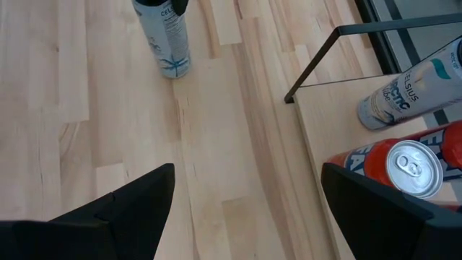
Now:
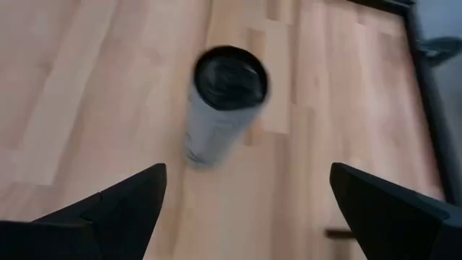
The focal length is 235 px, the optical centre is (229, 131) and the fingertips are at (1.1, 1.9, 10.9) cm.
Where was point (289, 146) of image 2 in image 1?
[244, 50]
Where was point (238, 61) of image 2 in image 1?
out of view
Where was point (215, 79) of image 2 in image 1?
out of view
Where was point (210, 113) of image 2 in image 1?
[155, 11]
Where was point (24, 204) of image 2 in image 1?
[77, 139]
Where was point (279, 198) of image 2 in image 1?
[245, 88]
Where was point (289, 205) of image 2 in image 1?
[253, 91]
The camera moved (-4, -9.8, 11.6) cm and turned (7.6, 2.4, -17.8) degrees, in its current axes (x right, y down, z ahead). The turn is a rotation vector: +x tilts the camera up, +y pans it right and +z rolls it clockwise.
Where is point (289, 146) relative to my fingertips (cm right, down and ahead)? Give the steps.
Same point in image 1: (244, 50)
Lens distortion: small
Corrected for the turn = (244, 50) rotated by (-7.6, -2.4, 17.8) degrees = (252, 90)
Parallax in y = 90 - 146 = -56 px
Pixels from centre = 90 - 131 = -41 px
Depth = (focal length · move down - pixels from centre · move ahead) / parallax = (235 · (-9.8) - (-41) · 11.6) / (-56) = (-2303 - (-475.6)) / (-56) = -1827.4 / (-56) = 32.6 cm
Right of the camera = (x - centre x) · depth / focal length = (289 - 229) · 32.6 / 235 = 8.3 cm
Down from the camera = (y - centre y) · depth / focal length = (146 - 131) · 32.6 / 235 = 2.1 cm
From the fingertips = (right, down, depth) - fingertips = (8.3, 2.1, 32.6) - (1.1, 1.9, 10.9) = (7.2, 0.2, 21.7) cm
Would closing now pinch that exact spot? no
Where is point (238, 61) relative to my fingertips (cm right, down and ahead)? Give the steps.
Same point in image 1: out of view, so can't triangulate
Depth by eye ≈ 16.7 cm
Right of the camera = (x - centre x) · depth / focal length = (238 - 229) · 16.7 / 235 = 0.6 cm
Down from the camera = (y - centre y) · depth / focal length = (61 - 131) · 16.7 / 235 = -5.0 cm
From the fingertips = (right, down, depth) - fingertips = (0.6, -5.0, 16.7) - (1.1, 1.9, 10.9) = (-0.5, -6.9, 5.8) cm
Would closing now pinch that exact spot? no
